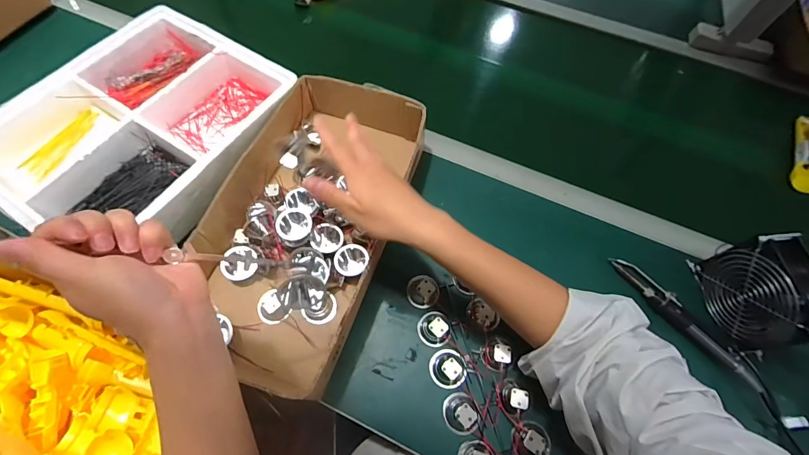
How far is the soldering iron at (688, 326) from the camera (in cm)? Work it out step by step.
Opposite edges: (609, 258), (764, 388)
Physical span across the line of sight: about 26.5 cm
Span in pixels = sqrt((764 - 609)^2 + (388 - 258)^2) = 202 px
Focal length: about 370 px
Distance from the camera = focal length * physical span / span in pixels = 370 * 26.5 / 202 = 48.5 cm
